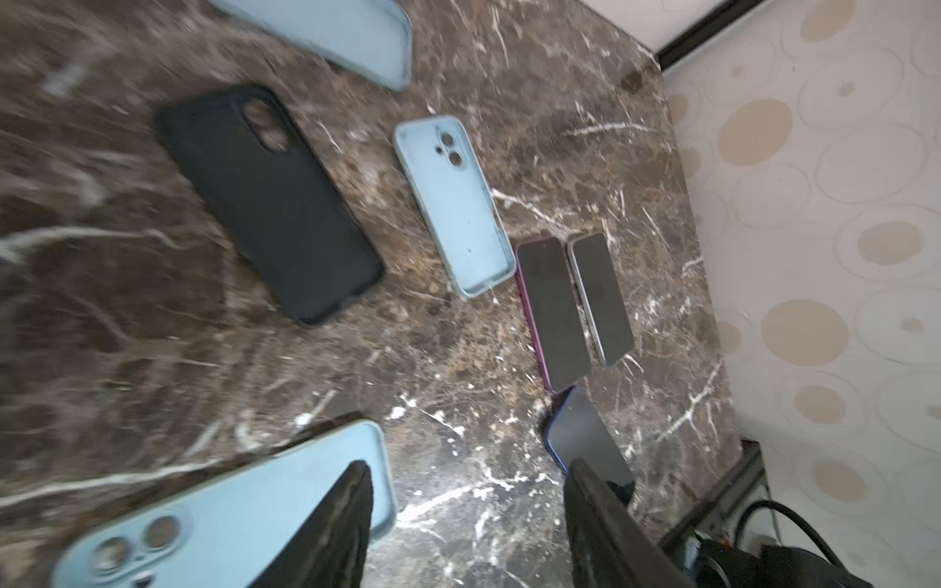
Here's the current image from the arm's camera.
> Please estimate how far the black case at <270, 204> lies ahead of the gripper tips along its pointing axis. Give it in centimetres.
16.0 centimetres
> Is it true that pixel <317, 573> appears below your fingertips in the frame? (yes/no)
Yes
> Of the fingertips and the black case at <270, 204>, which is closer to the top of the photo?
The black case at <270, 204>
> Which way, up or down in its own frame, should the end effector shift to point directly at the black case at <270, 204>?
Up
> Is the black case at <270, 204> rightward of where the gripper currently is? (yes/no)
No
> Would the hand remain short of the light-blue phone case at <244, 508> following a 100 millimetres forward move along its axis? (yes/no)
No
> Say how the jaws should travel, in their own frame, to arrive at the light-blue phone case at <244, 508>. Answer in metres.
0.124 metres to the left, 0.098 metres down, 0.056 metres forward
